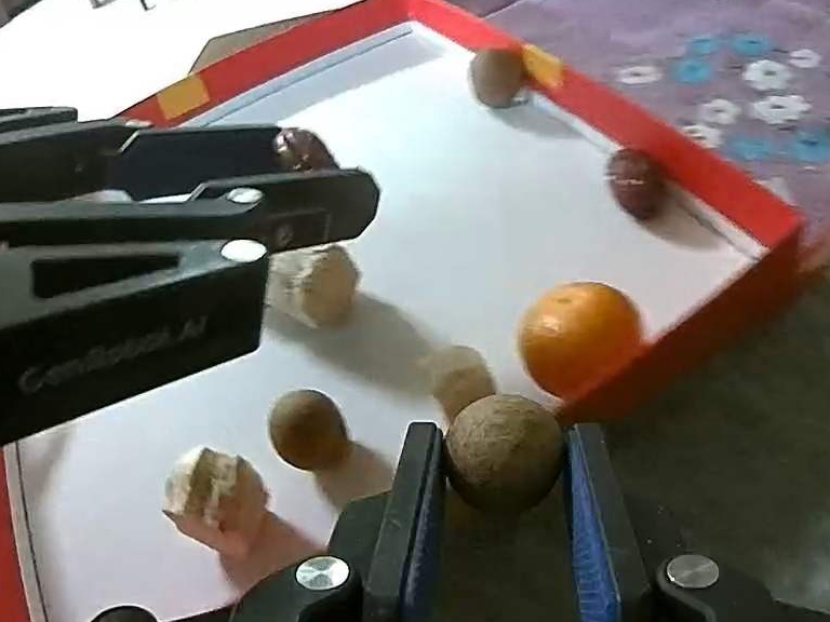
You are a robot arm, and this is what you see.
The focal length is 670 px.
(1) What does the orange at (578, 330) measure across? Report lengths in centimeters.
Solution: Close to 3.2 centimeters.
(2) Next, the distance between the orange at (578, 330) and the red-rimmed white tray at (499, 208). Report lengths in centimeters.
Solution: Close to 8.5 centimeters.
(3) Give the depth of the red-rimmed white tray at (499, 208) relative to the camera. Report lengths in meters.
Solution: Its depth is about 0.240 meters.
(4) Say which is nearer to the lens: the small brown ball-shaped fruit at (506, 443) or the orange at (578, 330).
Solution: Should be the small brown ball-shaped fruit.
